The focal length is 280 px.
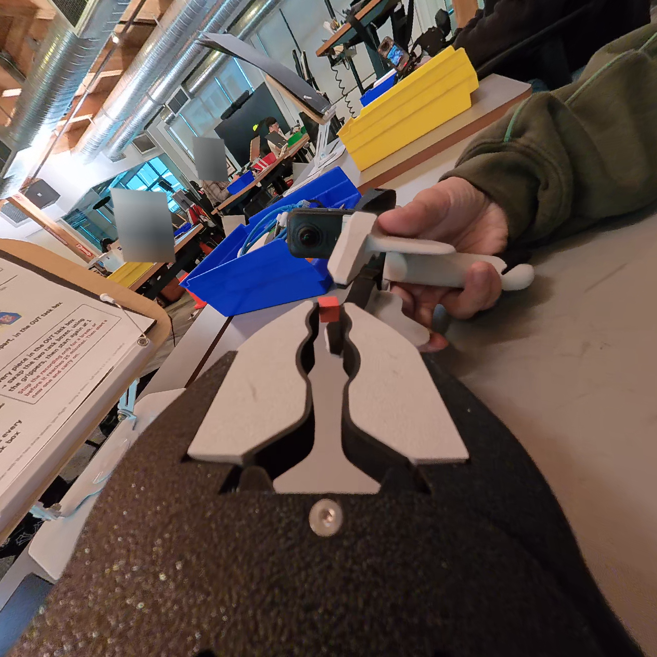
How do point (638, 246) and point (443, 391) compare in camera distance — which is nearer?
point (443, 391)

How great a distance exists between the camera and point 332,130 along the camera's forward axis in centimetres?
375.7

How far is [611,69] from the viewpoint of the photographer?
0.191m

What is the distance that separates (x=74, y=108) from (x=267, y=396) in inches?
265.90

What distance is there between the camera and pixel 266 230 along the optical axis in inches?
19.91

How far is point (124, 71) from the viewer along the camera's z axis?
4.973 metres

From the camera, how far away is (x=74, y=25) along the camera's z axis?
8.716ft

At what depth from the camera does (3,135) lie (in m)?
3.622

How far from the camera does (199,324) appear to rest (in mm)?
624

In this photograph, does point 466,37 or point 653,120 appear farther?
point 466,37

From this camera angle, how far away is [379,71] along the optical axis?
218.4 cm

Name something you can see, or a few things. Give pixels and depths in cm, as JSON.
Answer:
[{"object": "small red block", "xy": [329, 309], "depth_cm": 13.4}, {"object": "blue bin", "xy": [263, 277], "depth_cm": 40.3}, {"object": "yellow bin", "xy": [409, 117], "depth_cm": 61.8}, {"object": "grey table", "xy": [551, 355], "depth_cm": 17.5}]

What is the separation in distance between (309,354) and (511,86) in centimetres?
74.3

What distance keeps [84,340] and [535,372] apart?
439mm

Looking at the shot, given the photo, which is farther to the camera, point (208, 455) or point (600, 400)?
point (600, 400)

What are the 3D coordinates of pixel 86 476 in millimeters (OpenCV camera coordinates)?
(-351, 214, 400)

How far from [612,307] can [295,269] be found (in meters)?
0.302

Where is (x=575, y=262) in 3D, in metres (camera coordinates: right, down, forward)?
(0.188, -0.050, 0.210)
